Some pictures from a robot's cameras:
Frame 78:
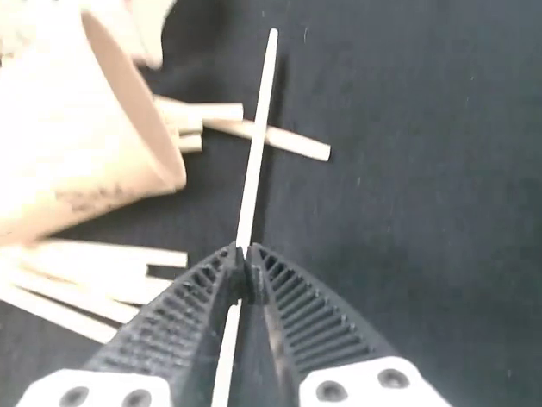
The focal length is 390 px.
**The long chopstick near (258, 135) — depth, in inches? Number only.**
7.5

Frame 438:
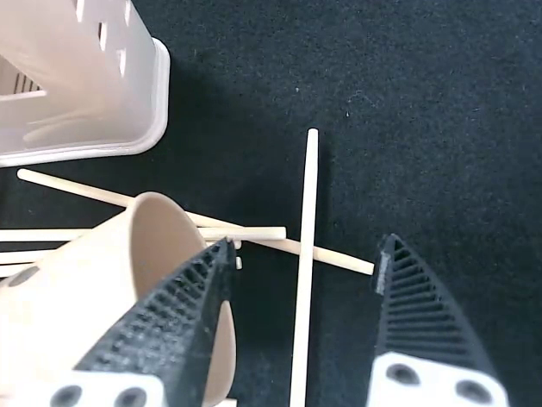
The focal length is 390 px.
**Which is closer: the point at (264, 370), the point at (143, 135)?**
point at (264, 370)

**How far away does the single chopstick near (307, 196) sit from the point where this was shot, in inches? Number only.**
7.2

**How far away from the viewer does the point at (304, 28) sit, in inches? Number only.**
8.4

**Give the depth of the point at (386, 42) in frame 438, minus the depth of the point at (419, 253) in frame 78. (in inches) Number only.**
1.1

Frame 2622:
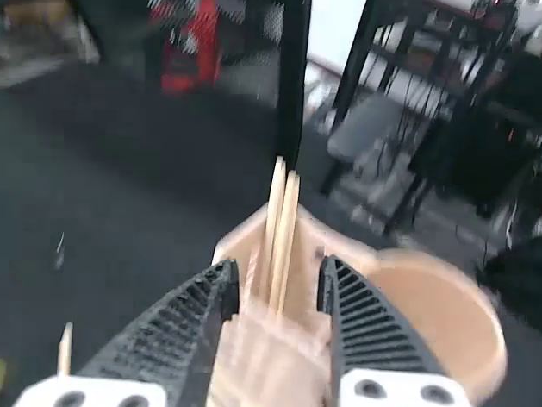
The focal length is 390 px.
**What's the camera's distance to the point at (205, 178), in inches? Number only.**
18.8

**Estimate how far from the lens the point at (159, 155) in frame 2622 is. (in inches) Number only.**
19.4

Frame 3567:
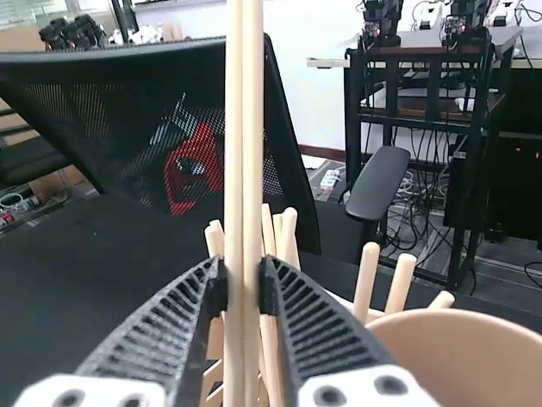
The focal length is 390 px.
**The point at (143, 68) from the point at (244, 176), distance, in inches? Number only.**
12.3

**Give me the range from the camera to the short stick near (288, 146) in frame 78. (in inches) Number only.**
7.6

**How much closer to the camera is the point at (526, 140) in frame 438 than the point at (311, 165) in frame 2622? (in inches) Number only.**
25.7

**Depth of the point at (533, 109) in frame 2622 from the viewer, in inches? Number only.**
49.7

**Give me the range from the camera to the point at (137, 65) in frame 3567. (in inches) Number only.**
15.1

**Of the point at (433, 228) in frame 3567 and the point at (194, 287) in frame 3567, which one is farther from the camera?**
point at (433, 228) in frame 3567

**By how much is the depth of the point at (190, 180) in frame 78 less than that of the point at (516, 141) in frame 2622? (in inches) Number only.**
45.7

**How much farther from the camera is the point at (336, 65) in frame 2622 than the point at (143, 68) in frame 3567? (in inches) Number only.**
71.3

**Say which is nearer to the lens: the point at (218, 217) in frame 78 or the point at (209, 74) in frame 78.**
point at (218, 217) in frame 78

